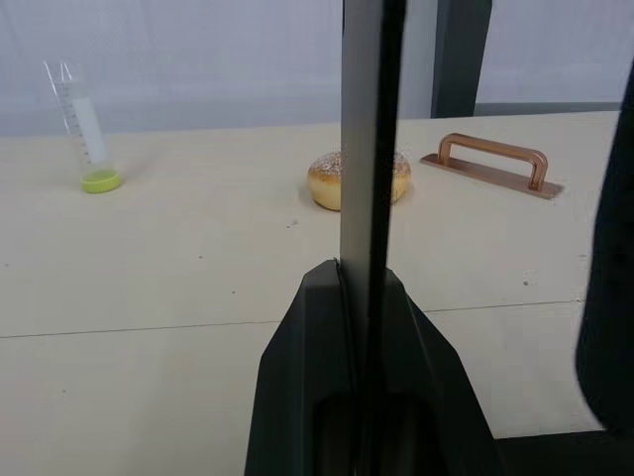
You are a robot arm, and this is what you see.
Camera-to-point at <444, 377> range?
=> about 6 cm
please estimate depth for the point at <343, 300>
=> about 8 cm
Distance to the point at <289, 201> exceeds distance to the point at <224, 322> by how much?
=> about 15 cm
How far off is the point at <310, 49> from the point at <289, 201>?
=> about 43 cm
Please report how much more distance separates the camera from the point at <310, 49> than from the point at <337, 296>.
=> about 61 cm
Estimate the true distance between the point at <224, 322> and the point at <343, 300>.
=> about 17 cm
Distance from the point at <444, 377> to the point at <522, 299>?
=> about 22 cm
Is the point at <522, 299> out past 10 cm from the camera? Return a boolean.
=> true
